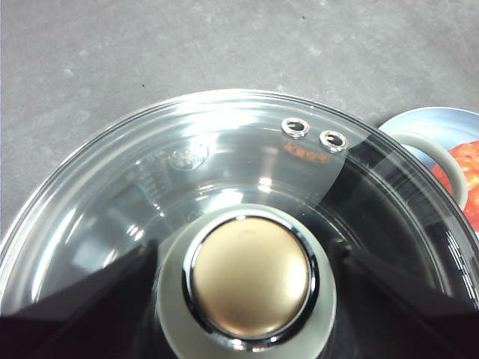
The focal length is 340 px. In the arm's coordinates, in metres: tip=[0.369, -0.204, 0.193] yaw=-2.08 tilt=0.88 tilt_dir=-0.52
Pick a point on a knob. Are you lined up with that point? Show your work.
Knob: pixel (251, 281)
Going straight down, the gripper lands at: (244, 248)
Gap right in the picture ≈ 0.002 m
Gap up in the picture ≈ -0.015 m
Picture right, in the arm's axes = (cos(yaw), sin(yaw)) = (cos(-2.08), sin(-2.08)) = (-0.487, -0.873)
Picture up, in the arm's axes = (-sin(yaw), cos(yaw)) = (0.873, -0.487)
Move = gap right × picture right + gap up × picture up = 0.002 × (-0.487, -0.873) + (-0.015) × (0.873, -0.487) = (-0.014, 0.006) m
New position = tip + move = (0.369, -0.204) + (-0.014, 0.006) = (0.355, -0.198) m
Length of the move = √((-0.014)² + 0.006²) = 0.015 m
Lined up (within 0.02 m)? 0.015 < 0.02, so yes
